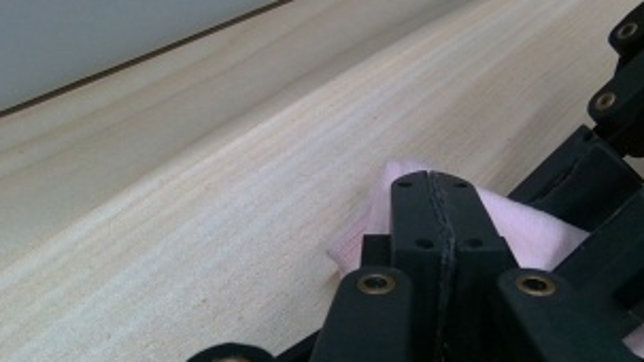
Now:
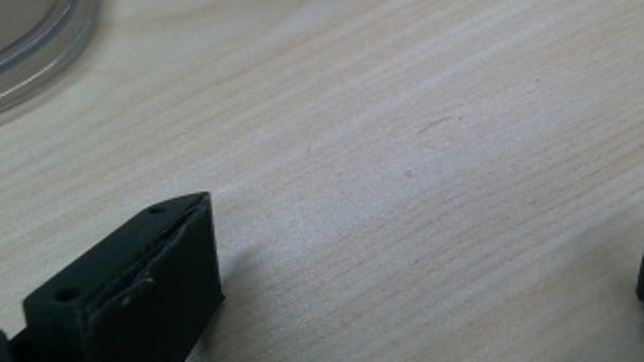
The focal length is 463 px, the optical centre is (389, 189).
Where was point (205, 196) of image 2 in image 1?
on the gripper
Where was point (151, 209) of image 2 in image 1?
on the gripper
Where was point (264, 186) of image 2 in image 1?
out of view
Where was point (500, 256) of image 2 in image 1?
out of view
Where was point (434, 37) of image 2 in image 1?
[44, 330]
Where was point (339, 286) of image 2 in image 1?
out of view
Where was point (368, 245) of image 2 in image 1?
out of view
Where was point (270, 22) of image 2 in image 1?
out of view
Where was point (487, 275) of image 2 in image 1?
out of view
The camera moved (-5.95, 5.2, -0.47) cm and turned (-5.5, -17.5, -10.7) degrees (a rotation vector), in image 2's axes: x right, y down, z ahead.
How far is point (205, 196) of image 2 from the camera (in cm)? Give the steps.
Match in image 1: it moves with the camera, so can't triangulate
Depth ≈ 8.2 cm
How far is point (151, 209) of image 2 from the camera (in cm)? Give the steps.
Match in image 1: it moves with the camera, so can't triangulate
Depth ≈ 7.7 cm
